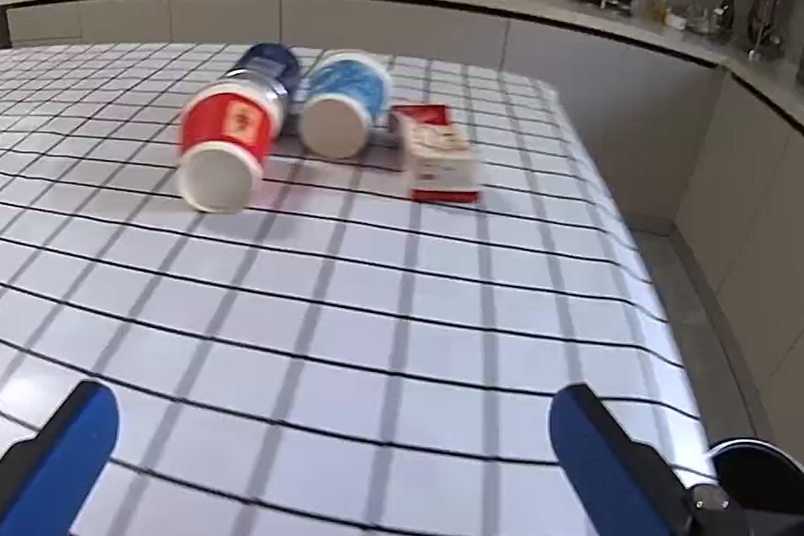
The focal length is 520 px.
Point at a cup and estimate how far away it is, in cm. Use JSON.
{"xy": [346, 103], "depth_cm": 36.7}
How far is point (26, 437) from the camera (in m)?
0.188
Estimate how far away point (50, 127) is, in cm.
44.7
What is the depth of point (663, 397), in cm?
21.7
